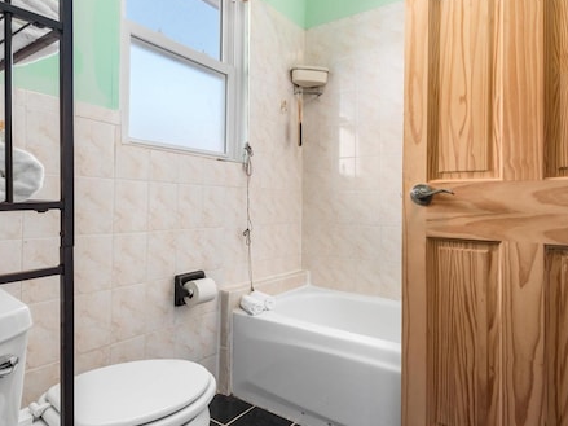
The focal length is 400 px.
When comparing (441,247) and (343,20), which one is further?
(343,20)

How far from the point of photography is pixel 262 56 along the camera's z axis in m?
2.29

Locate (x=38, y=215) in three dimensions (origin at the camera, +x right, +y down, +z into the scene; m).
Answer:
(-0.83, 0.01, 1.29)

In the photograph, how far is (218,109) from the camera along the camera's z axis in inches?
85.4

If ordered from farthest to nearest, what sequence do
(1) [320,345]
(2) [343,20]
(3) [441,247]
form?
(2) [343,20] → (1) [320,345] → (3) [441,247]

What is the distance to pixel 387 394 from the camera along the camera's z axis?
5.18 ft

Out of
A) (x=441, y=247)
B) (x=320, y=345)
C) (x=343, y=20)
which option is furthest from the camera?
(x=343, y=20)

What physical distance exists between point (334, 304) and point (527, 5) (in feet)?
5.80

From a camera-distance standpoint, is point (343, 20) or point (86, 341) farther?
point (343, 20)

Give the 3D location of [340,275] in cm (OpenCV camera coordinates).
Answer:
(35, 39, 255)

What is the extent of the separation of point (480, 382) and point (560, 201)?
23.4 inches

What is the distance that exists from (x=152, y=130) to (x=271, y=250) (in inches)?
40.0

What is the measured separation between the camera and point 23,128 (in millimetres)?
1238

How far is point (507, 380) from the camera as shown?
49.0 inches

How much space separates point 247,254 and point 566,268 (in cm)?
144

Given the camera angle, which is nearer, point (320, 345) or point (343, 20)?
point (320, 345)

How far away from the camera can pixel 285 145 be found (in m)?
2.51

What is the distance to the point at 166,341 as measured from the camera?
1.76 meters

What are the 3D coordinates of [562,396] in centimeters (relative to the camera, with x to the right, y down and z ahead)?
(78, 52, 120)

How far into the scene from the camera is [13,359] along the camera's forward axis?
70 centimetres

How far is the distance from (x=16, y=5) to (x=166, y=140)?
1184 mm

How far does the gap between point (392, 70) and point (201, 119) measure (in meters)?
1.14

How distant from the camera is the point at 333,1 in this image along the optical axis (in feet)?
8.33
